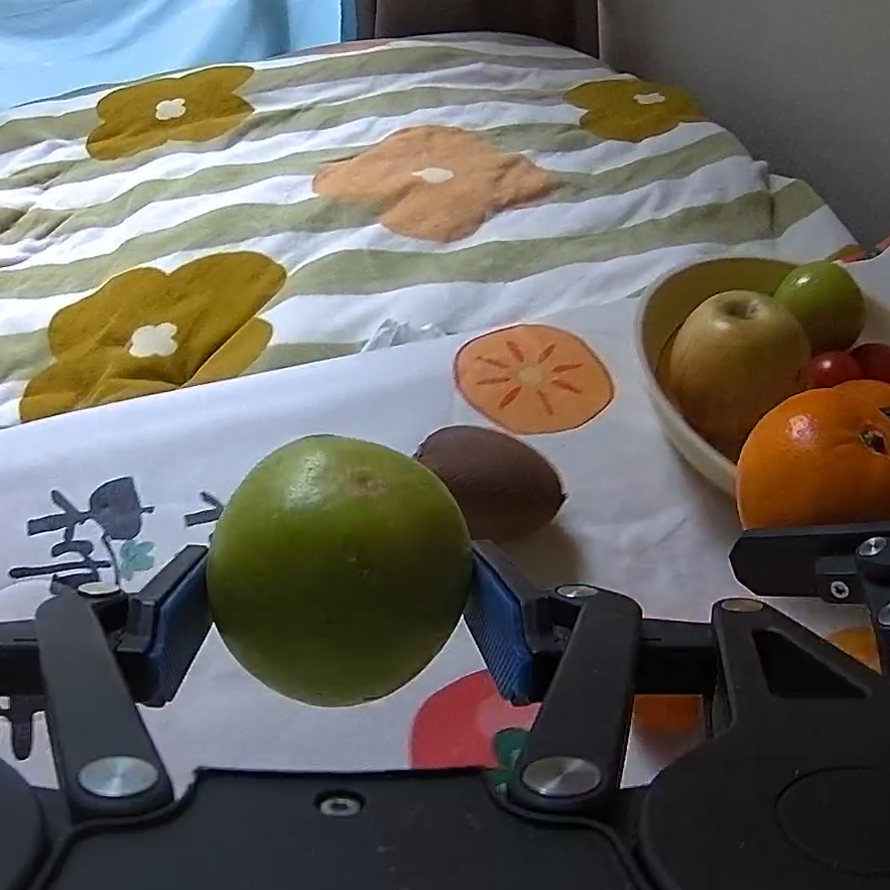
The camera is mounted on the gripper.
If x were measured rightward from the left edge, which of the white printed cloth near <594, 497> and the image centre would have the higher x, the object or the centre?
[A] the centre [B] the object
[B]
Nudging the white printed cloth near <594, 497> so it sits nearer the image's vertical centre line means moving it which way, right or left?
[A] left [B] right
[A]
